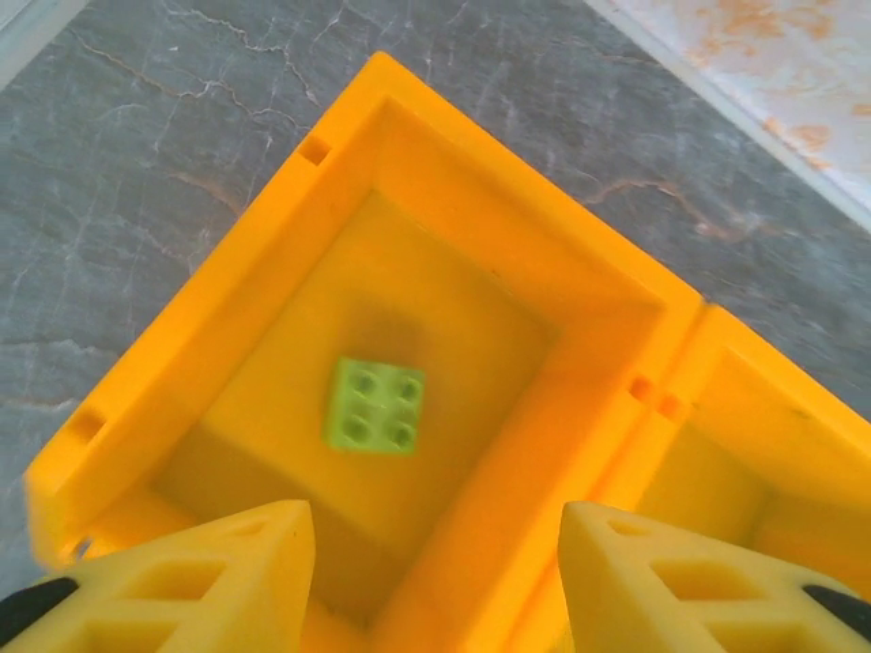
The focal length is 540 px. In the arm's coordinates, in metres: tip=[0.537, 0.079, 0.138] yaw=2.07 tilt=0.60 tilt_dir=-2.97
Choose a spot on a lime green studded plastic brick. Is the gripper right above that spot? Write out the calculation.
Lime green studded plastic brick: at (376, 402)
Going straight down, the gripper lands at: (380, 458)
Gap right in the picture ≈ -0.002 m
Gap up in the picture ≈ 0.020 m
Picture right, in the arm's axes = (cos(yaw), sin(yaw)) = (cos(2.07), sin(2.07)) = (-0.479, 0.878)
Picture up, in the arm's axes = (-sin(yaw), cos(yaw)) = (-0.878, -0.479)
Move = gap right × picture right + gap up × picture up = -0.002 × (-0.479, 0.878) + 0.020 × (-0.878, -0.479) = (-0.017, -0.011) m
Goal = tip + move = (0.537, 0.079) + (-0.017, -0.011) = (0.520, 0.068) m
Distance to move = √((-0.017)² + (-0.011)²) = 0.02025 m
Lined up (within 0.02 m)? 0.02025 ≥ 0.02, so no
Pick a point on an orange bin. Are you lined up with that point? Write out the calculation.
Orange bin: at (403, 244)
Going straight down, the gripper lands at: (380, 458)
Gap right in the picture ≈ 0.012 m
Gap up in the picture ≈ 0.083 m
Picture right, in the arm's axes = (cos(yaw), sin(yaw)) = (cos(2.07), sin(2.07)) = (-0.479, 0.878)
Picture up, in the arm's axes = (-sin(yaw), cos(yaw)) = (-0.878, -0.479)
Move = gap right × picture right + gap up × picture up = 0.012 × (-0.479, 0.878) + 0.083 × (-0.878, -0.479) = (-0.079, -0.029) m
Goal = tip + move = (0.537, 0.079) + (-0.079, -0.029) = (0.458, 0.050) m
Distance to move = √((-0.079)² + (-0.029)²) = 0.084 m
Lined up (within 0.02 m)? 0.084 ≥ 0.02, so no
